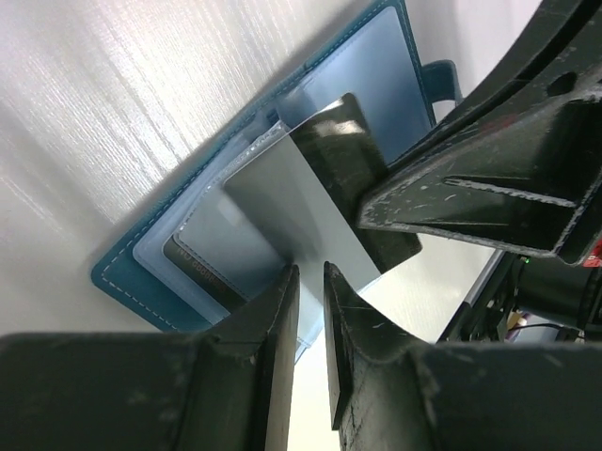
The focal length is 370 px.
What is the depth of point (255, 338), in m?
0.076
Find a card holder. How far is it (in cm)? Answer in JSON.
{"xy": [141, 268], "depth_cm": 11.0}
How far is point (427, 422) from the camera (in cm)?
2.9
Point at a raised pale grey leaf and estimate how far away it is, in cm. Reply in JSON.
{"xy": [282, 202], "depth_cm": 13.1}
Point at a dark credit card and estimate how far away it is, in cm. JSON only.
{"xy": [343, 160], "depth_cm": 13.4}
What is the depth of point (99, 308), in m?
0.105
